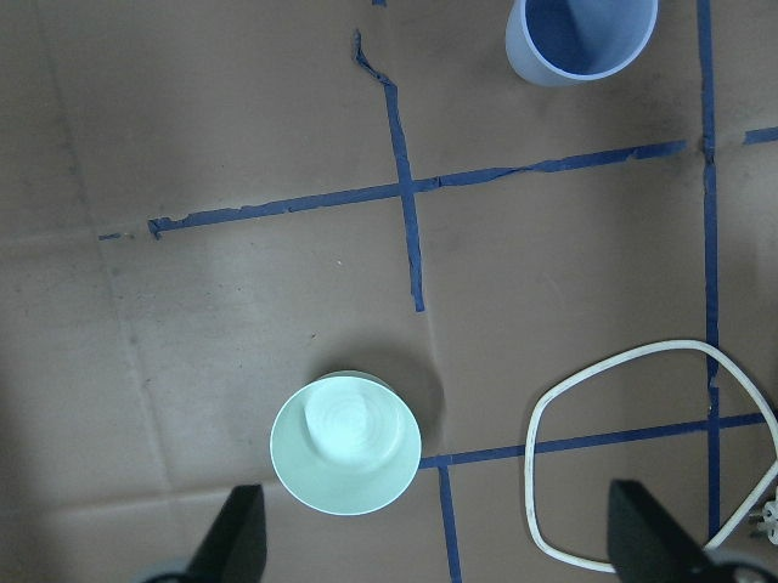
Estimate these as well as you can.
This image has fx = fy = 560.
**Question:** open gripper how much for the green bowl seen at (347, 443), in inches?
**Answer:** 4.6in or so.

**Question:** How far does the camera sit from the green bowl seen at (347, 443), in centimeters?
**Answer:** Maybe 48.6cm.

